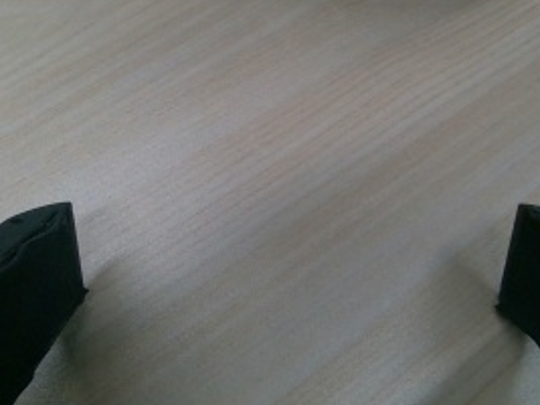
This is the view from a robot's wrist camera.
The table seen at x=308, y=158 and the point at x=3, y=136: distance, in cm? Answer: 8.4 cm
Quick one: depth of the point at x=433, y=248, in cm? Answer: 10.8 cm
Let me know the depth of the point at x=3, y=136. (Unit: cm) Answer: 11.7 cm
